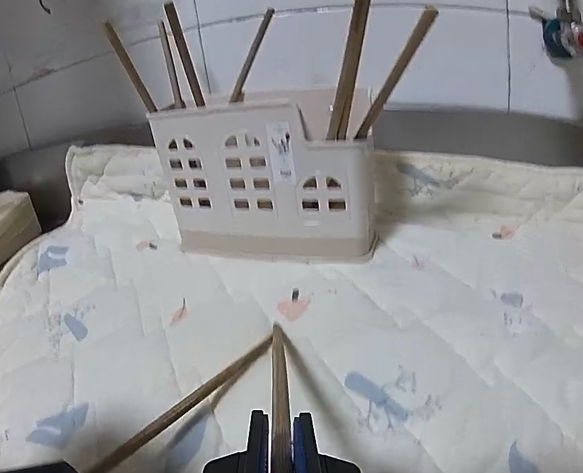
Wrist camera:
camera depth of the point at [202, 365]:
27.4cm.
camera depth of the point at [328, 231]:
36.6cm.
camera depth of the point at [460, 144]:
41.2cm.
camera depth of the point at [429, 455]:
19.1cm.
